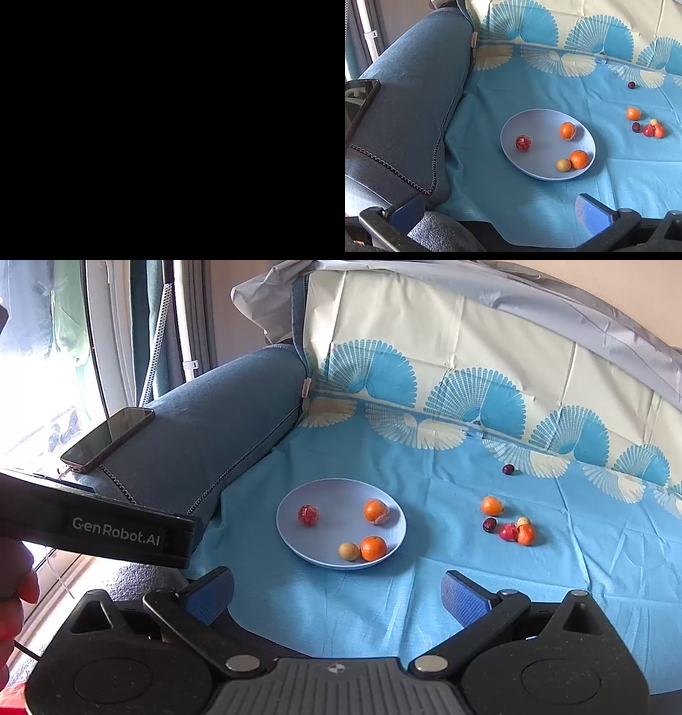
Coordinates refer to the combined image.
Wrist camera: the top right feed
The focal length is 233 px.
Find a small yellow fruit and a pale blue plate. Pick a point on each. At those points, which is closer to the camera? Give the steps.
Small yellow fruit: pixel (563, 165), depth ≈ 42.5 cm
Pale blue plate: pixel (533, 124), depth ≈ 51.6 cm
Comparison: 42.5 < 51.6
Answer: small yellow fruit
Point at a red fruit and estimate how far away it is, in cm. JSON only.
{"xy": [523, 143], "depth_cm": 45.6}
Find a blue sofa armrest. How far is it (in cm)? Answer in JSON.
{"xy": [414, 106], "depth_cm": 36.6}
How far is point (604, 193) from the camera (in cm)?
40.3
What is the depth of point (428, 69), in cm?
43.9
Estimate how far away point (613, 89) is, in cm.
65.2
